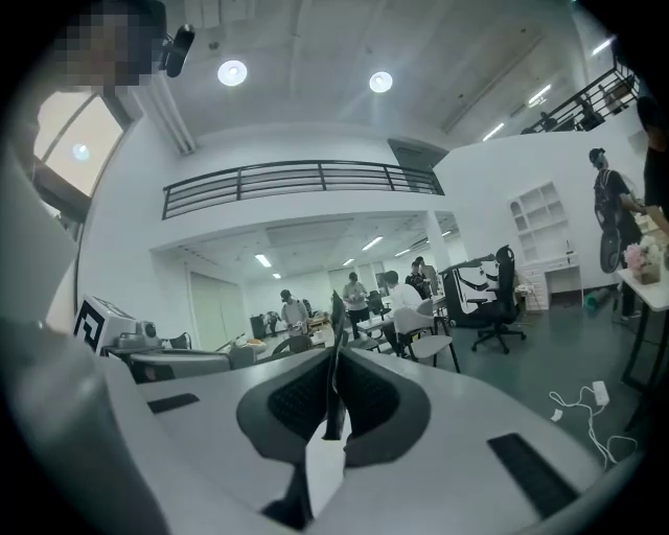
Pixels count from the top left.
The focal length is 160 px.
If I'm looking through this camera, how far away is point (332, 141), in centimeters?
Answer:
about 345.9 cm
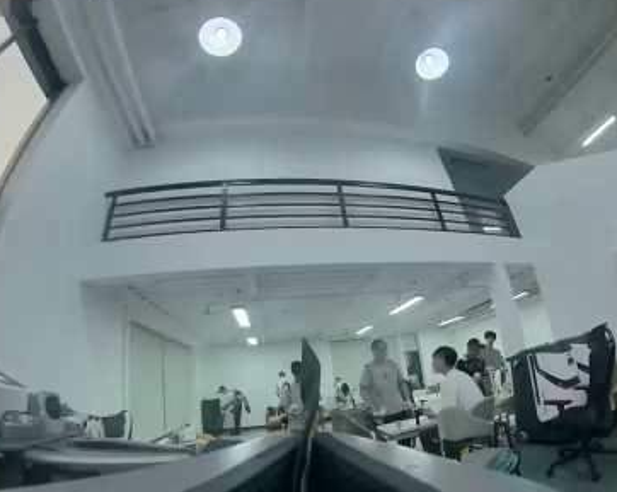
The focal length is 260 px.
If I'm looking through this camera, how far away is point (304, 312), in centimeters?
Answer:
about 559.0 cm
